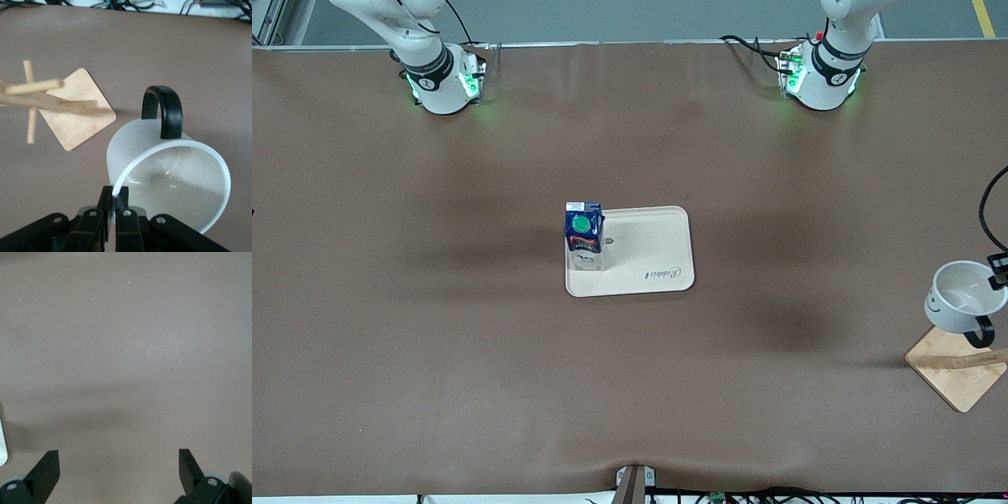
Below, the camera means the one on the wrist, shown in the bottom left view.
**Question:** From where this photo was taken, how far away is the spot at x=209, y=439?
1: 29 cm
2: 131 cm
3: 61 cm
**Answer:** 3

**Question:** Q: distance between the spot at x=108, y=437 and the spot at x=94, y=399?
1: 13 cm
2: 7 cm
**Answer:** 1

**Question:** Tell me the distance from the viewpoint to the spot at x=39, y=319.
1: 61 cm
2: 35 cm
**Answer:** 1

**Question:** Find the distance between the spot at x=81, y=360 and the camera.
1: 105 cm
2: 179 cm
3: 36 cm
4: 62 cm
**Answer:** 4

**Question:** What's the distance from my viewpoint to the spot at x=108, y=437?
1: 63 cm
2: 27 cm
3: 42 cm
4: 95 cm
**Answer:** 1

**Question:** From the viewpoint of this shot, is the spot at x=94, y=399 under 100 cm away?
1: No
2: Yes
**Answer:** 2

